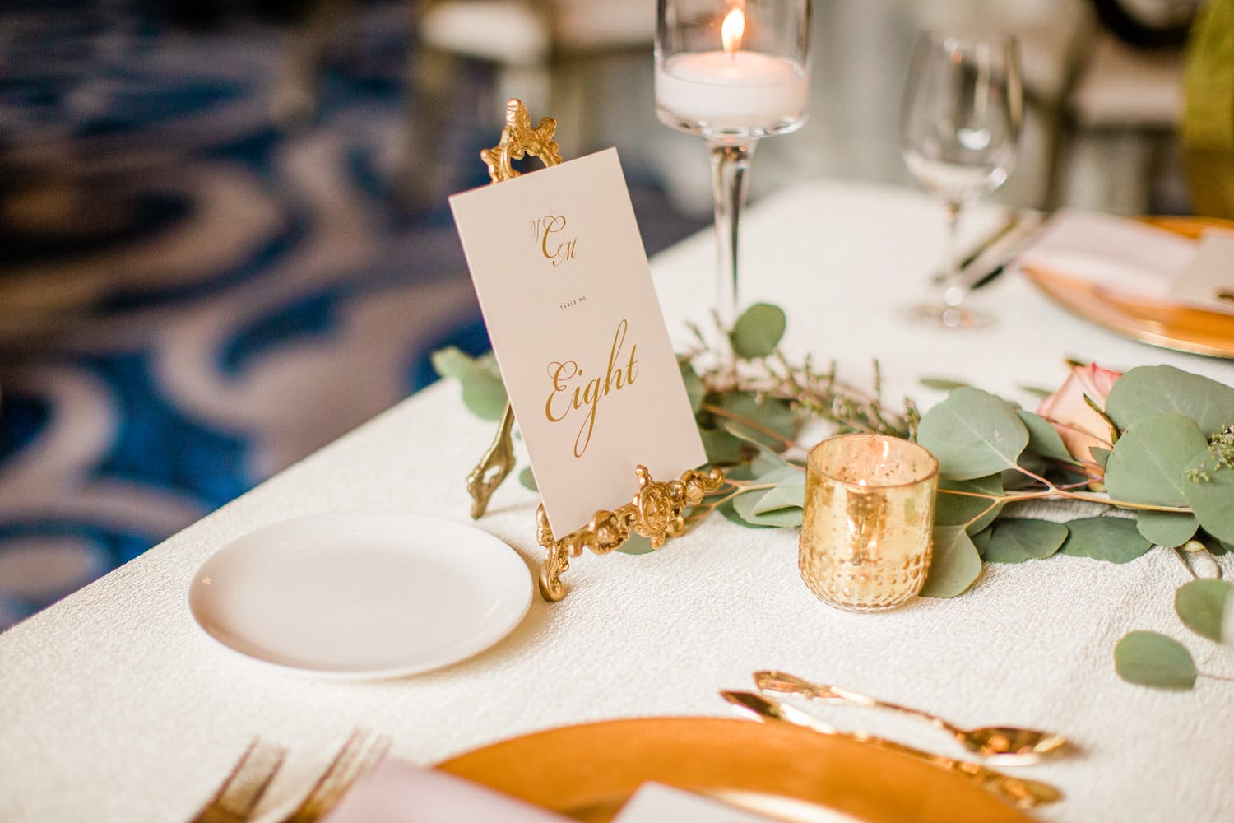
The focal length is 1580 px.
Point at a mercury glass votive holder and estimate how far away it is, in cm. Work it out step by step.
Pixel: (868, 521)
Edges: (858, 611), (876, 434)
Apparent span = √((876 - 858)² + (611 - 434)²) = 178 px
Real span ≈ 8.5 cm
Depth = focal length × real span / apparent span = 1580 × 8.5 / 178 = 75.4 cm
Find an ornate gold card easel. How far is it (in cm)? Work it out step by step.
Pixel: (500, 457)
Edges: (507, 101), (607, 553)
Apparent span = √((607 - 507)² + (553 - 101)²) = 463 px
Real span ≈ 23.5 cm
Depth = focal length × real span / apparent span = 1580 × 23.5 / 463 = 80.2 cm
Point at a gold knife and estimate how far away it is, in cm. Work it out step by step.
Pixel: (962, 768)
Edges: (720, 694), (1058, 800)
Apparent span = √((1058 - 720)² + (800 - 694)²) = 354 px
Real span ≈ 15.2 cm
Depth = focal length × real span / apparent span = 1580 × 15.2 / 354 = 67.8 cm
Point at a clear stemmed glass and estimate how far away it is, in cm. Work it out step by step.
Pixel: (962, 138)
Edges: (949, 326), (967, 37)
Apparent span = √((967 - 949)² + (326 - 37)²) = 290 px
Real span ≈ 21.1 cm
Depth = focal length × real span / apparent span = 1580 × 21.1 / 290 = 115.0 cm
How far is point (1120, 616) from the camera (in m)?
0.785
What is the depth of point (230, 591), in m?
0.770
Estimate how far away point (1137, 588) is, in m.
0.807
